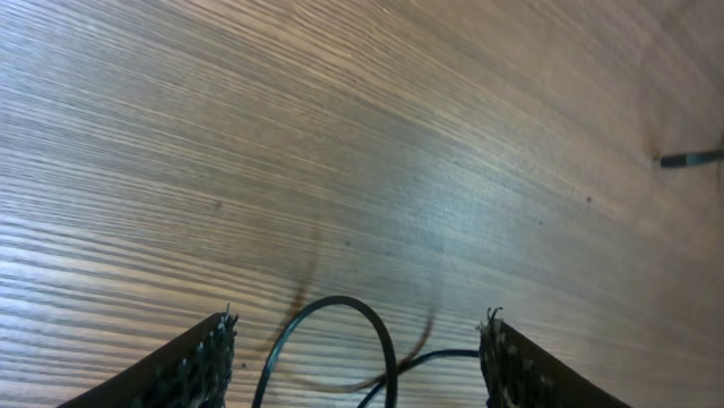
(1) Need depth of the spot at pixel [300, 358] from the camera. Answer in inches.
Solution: Depth: 10 inches.
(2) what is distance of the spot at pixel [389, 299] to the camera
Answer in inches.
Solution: I'd estimate 11 inches.
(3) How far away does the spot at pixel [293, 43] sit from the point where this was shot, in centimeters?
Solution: It's roughly 20 centimeters from the lens.
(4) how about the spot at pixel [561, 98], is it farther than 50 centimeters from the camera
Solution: no
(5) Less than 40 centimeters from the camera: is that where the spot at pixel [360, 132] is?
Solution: yes
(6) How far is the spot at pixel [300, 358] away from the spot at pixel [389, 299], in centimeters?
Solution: Approximately 8 centimeters.
